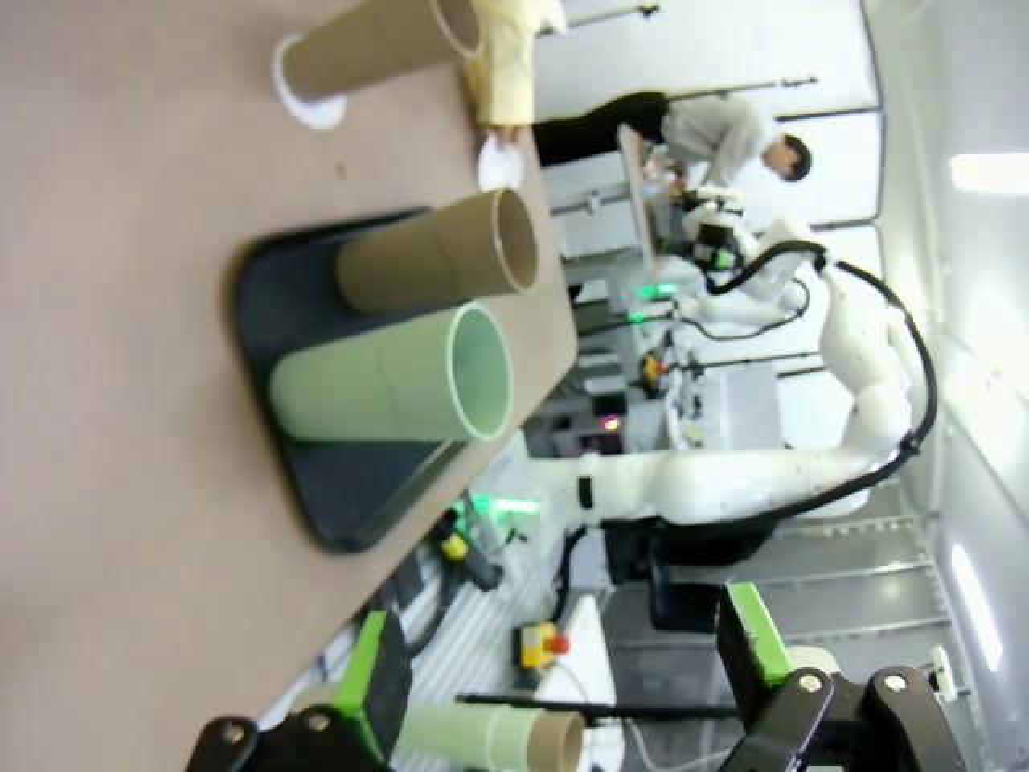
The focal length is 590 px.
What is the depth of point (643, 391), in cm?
246.3
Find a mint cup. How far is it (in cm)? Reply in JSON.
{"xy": [393, 396], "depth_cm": 34.6}
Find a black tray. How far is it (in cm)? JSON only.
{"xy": [288, 307], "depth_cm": 42.6}
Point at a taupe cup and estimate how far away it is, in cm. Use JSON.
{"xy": [434, 259], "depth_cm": 43.1}
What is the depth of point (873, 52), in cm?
267.4
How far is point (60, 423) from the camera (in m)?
0.250
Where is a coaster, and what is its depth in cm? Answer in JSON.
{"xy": [323, 114], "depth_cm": 47.1}
